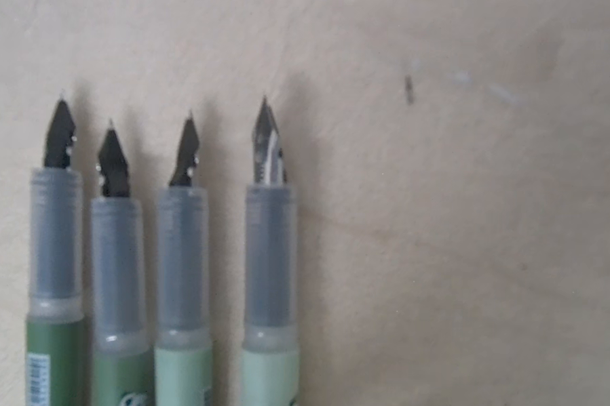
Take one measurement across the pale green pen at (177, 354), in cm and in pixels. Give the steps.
Physical span ≈ 1.2 cm
Opposite edges: (155, 354), (212, 354)
Span in the image = 212 - 155 = 57 px
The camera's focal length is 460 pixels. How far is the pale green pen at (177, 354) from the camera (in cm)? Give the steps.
Distance from the camera = focal length × physical span / span in the image = 460 × 1.2 / 57 = 9.7 cm
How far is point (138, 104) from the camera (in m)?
0.102
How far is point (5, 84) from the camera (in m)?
0.108
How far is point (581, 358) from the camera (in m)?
0.088
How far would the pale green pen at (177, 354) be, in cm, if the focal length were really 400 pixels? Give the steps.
Distance from the camera = focal length × physical span / span in the image = 400 × 1.2 / 57 = 8.4 cm
